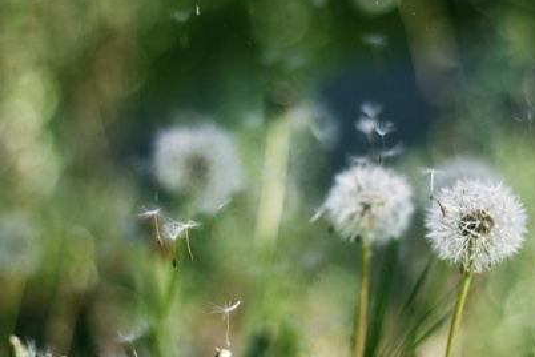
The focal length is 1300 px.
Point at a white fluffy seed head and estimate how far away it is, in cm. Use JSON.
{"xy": [475, 224], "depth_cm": 47.6}
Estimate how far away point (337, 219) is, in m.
0.542
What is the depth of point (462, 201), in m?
0.480
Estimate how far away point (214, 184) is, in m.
0.675
